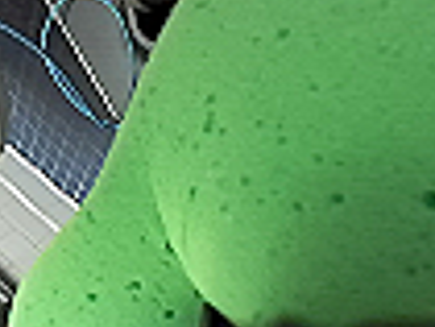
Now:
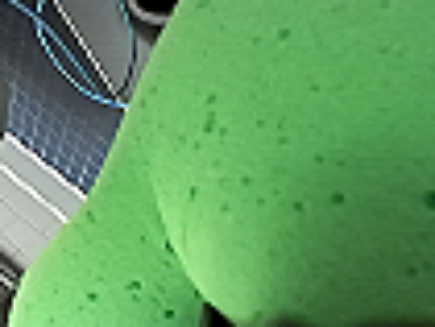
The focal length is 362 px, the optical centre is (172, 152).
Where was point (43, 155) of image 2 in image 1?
[42, 167]
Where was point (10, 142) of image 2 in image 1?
[10, 155]
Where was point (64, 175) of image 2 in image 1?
[60, 188]
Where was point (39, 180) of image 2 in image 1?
[36, 192]
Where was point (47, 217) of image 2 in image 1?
[43, 229]
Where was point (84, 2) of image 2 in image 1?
[89, 27]
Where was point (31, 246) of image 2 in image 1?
[25, 258]
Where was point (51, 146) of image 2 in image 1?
[50, 159]
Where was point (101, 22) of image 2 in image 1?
[104, 46]
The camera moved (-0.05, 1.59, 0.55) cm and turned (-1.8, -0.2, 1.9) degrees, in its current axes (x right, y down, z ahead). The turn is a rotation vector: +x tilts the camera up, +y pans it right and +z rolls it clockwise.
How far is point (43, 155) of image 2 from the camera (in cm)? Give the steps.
Match in image 1: (42, 167)
Lens distortion: small
Without the rotation = (42, 167) rotated by (1.8, 0.2, -1.9) degrees = (44, 160)
Shift in y = 160 - 155 = 5 px, too small to triangulate
Depth by eye ≈ 120.4 cm
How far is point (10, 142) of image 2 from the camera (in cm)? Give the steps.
Match in image 1: (10, 155)
Lens distortion: small
Without the rotation = (10, 155) rotated by (1.8, 0.2, -1.9) degrees = (12, 149)
Shift in y = 149 - 142 = 7 px, too small to triangulate
Depth by eye ≈ 119.0 cm
